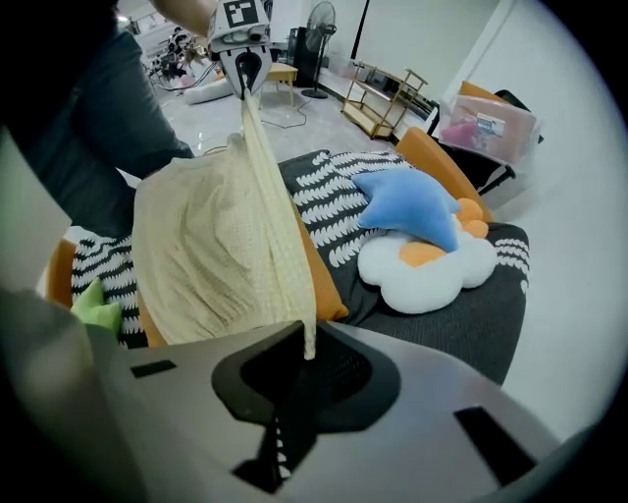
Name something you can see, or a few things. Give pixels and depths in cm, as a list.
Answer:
- shorts [212, 246]: 20.6 cm

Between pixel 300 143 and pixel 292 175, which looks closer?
pixel 292 175

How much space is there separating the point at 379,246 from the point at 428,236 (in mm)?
124

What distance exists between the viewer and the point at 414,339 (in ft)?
0.58

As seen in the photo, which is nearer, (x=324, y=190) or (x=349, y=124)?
(x=324, y=190)

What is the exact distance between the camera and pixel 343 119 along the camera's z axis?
151.8 cm

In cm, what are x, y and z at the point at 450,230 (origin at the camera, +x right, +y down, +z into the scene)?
(32.2, -4.2, 27.1)

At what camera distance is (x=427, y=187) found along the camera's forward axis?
300 millimetres

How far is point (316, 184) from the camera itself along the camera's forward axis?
43.3cm

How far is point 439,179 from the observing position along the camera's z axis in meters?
0.51

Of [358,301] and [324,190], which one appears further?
[324,190]

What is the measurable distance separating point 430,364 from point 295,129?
1.74m

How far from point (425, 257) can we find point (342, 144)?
142.7 centimetres

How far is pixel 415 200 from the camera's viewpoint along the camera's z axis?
303mm

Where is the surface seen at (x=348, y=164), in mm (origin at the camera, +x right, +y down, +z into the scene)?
(134, -311, 501)

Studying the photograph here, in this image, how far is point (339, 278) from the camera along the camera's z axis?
34.7 cm

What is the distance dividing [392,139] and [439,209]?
1.88 meters

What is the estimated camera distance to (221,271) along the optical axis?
0.20 metres
